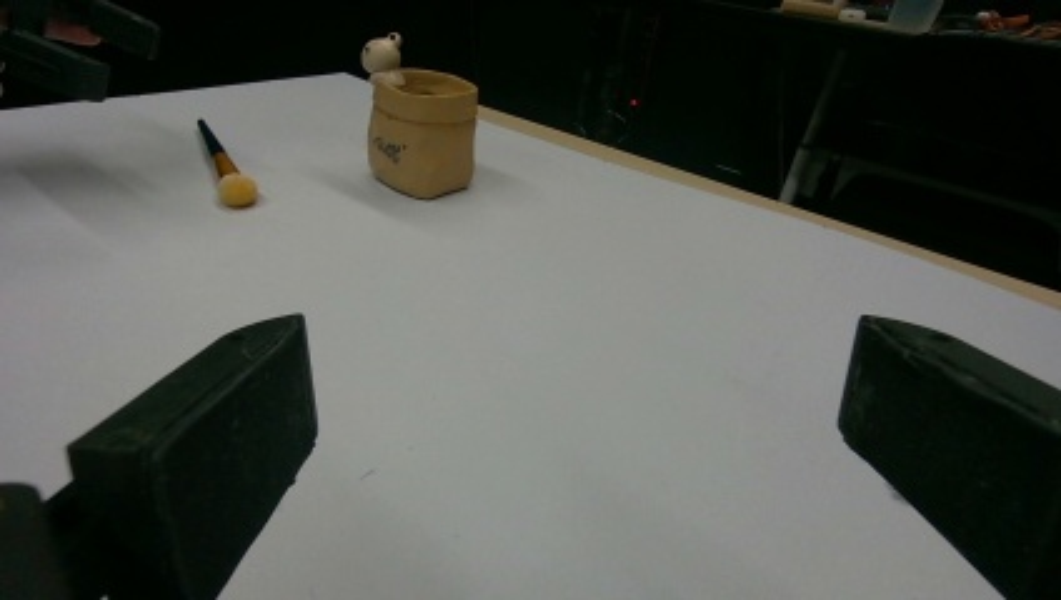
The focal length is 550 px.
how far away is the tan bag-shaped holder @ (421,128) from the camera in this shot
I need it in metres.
0.377
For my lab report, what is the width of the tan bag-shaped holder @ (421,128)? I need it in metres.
0.078
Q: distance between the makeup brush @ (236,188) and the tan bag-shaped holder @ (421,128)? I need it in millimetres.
131
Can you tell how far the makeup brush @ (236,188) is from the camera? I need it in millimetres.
364
